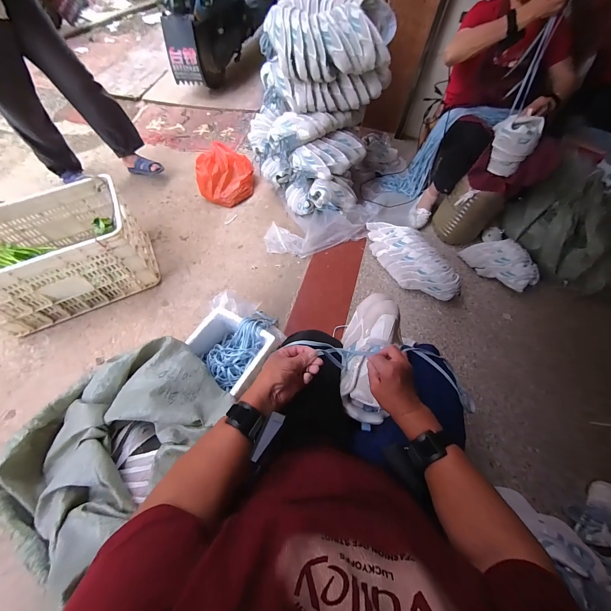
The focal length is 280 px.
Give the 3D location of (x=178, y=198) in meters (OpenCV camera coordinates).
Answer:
(-0.688, -0.576, 1.487)

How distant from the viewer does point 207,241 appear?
1314mm

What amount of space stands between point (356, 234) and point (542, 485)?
105.4 centimetres

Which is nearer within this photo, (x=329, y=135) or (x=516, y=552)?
(x=516, y=552)

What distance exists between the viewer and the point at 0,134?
69.75 inches

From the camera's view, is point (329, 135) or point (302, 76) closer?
point (302, 76)

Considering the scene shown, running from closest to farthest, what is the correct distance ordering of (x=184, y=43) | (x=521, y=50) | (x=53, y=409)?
(x=53, y=409) < (x=521, y=50) < (x=184, y=43)

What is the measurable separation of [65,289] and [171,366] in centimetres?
61.7

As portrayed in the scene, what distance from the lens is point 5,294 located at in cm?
94.1

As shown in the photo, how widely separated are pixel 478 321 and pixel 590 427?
43.5cm

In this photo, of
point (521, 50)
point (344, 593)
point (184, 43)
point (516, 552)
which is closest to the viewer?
point (344, 593)

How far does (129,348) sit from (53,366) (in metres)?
0.272

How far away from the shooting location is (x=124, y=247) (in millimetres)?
1006

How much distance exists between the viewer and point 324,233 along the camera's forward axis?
4.061ft

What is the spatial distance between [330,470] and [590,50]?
2.015 meters

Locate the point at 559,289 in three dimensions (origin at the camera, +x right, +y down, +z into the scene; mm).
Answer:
(1027, -65, 1115)

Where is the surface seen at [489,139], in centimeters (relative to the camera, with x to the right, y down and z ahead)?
(63.5, -57.2, 94.9)

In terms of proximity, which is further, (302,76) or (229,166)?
(229,166)

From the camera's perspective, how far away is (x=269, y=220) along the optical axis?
4.513 feet

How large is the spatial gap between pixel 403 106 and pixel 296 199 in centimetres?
87.6

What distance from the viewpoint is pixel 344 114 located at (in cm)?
115.0

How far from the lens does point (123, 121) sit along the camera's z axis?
1.395 m

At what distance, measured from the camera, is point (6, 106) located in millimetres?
1143
